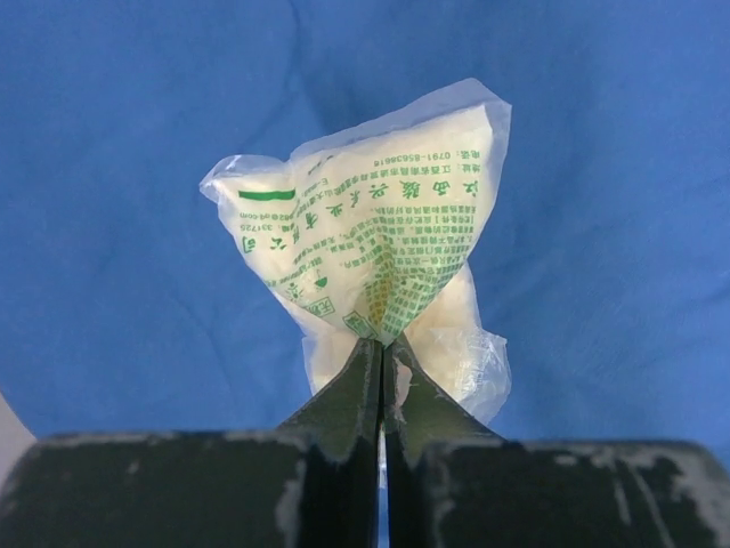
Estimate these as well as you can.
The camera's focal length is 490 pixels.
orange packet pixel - No orange packet in this image.
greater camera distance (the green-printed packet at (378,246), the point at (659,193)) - The point at (659,193).
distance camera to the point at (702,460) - 3.1 cm.
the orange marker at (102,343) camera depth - Not in view.
